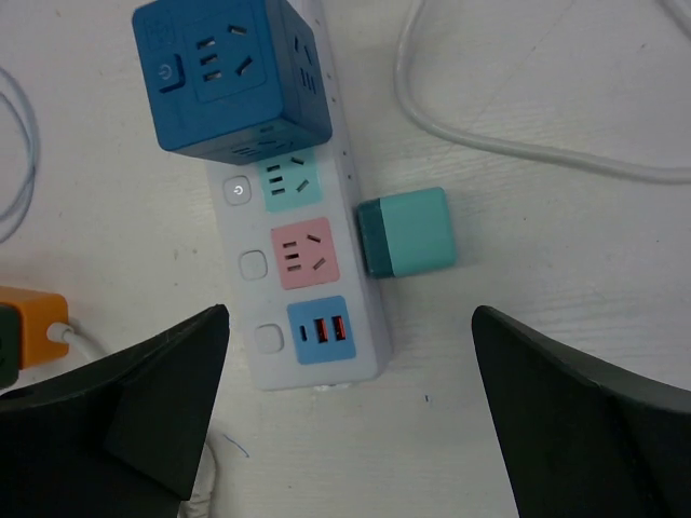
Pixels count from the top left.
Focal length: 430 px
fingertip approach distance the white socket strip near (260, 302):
0.052 m.
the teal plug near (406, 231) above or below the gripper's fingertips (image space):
Above.
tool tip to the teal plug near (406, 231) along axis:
0.066 m.
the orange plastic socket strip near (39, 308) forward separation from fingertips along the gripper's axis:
0.081 m.
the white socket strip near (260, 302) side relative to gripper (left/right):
Left.
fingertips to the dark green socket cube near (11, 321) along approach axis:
0.064 m.
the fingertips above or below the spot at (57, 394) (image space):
Above.
